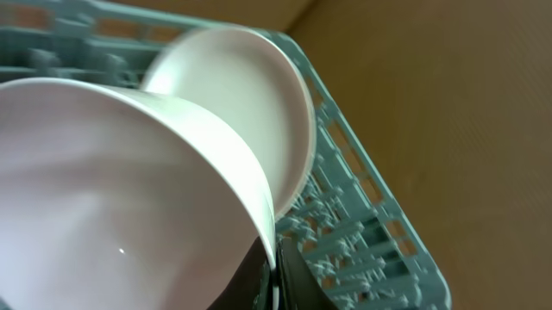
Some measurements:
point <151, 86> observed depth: 10 inches
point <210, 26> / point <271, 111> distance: 7 inches
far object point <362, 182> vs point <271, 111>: point <362, 182>
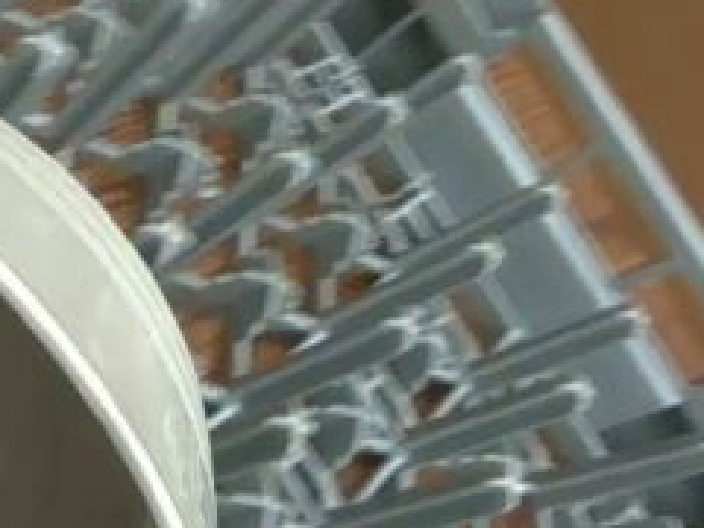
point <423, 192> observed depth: 16 inches
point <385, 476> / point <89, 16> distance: 7 inches
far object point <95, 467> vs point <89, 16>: point <89, 16>
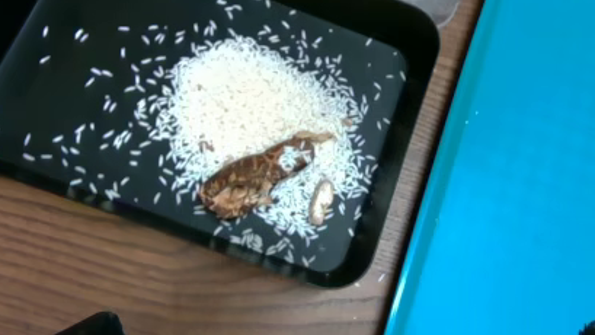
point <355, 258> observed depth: 11 inches
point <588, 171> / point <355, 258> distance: 7 inches
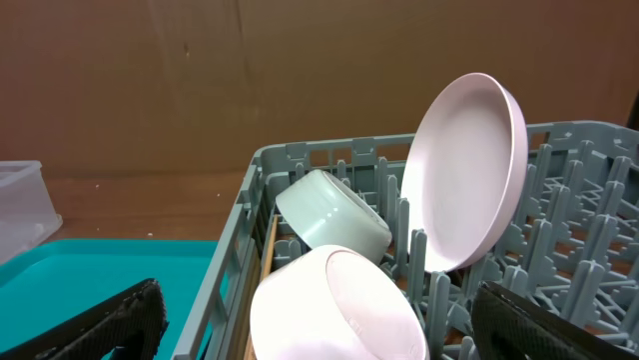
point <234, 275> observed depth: 10 inches
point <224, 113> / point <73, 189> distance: 13 inches
